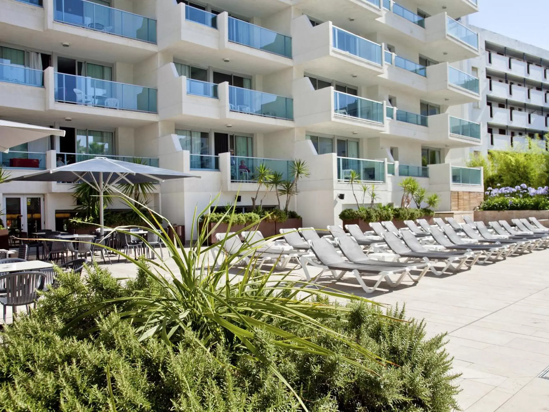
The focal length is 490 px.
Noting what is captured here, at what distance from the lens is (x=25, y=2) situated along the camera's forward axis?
16932 millimetres

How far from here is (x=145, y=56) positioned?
800 inches

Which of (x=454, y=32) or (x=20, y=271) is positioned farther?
(x=454, y=32)

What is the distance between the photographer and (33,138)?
7043 mm

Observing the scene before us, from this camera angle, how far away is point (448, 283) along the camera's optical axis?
30.6ft

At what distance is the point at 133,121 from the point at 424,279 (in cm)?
1408

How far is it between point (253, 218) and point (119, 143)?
24.5 feet

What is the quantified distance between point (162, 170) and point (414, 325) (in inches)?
425

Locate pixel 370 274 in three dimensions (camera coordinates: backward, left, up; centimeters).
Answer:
(-953, -188, -133)

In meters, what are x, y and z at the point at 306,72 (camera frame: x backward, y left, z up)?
(-24.03, -1.56, 6.58)

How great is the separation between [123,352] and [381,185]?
2245 centimetres

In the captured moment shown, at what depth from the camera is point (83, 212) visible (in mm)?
17231

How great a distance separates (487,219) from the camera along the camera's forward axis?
24.8 m

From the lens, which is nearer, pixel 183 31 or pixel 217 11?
pixel 183 31

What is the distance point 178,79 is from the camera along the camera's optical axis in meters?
18.9

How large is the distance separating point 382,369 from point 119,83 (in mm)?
18266

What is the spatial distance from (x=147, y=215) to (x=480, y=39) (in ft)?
106

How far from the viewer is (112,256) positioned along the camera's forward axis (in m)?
14.1

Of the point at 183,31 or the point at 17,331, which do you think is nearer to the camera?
the point at 17,331

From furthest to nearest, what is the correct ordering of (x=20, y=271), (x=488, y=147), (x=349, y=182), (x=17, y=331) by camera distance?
(x=488, y=147) → (x=349, y=182) → (x=20, y=271) → (x=17, y=331)

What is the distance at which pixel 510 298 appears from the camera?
7.80 m

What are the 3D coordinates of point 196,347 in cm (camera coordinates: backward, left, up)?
(-261, 41, -76)

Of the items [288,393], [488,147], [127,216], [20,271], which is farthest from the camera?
[488,147]
